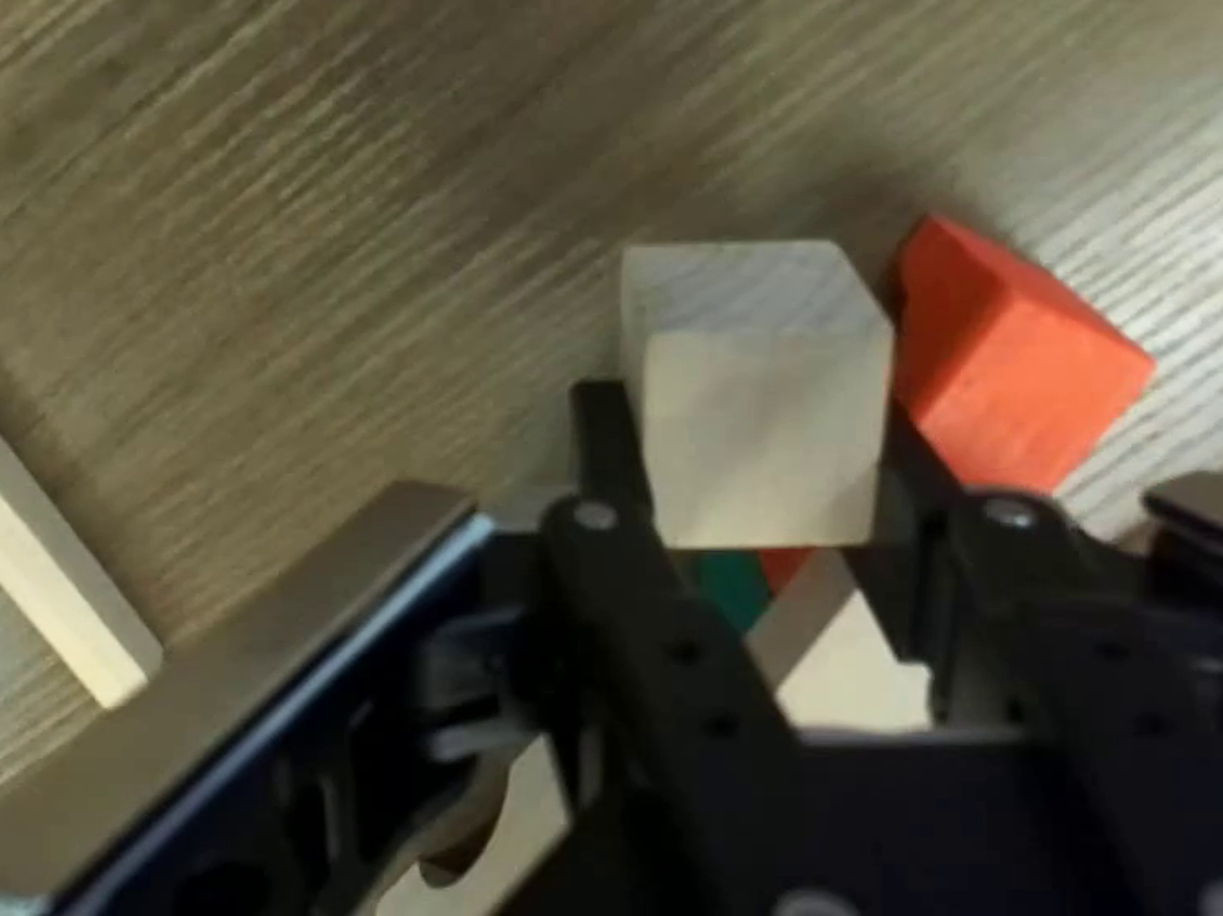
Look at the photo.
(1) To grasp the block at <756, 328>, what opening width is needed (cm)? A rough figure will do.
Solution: 3 centimetres or so.
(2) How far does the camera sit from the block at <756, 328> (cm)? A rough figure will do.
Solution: Its depth is about 14 centimetres.
